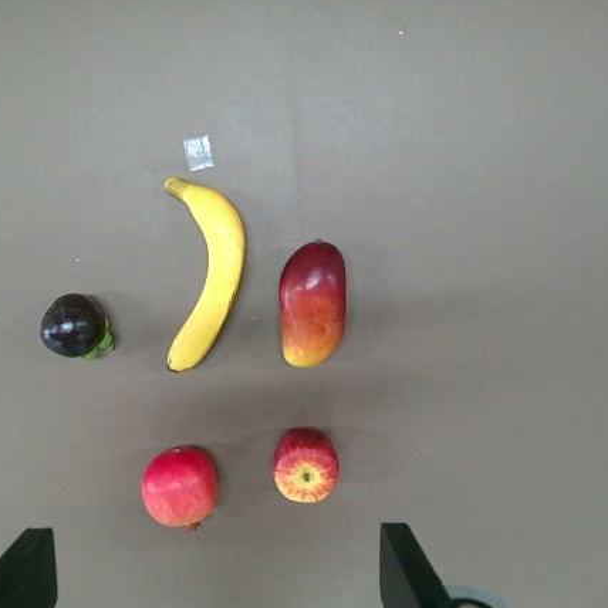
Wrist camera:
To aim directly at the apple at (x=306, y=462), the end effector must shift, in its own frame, down.
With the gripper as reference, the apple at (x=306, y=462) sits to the right.
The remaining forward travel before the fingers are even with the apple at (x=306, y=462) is 35.6 centimetres.
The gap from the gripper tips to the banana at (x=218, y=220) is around 38.9 centimetres.
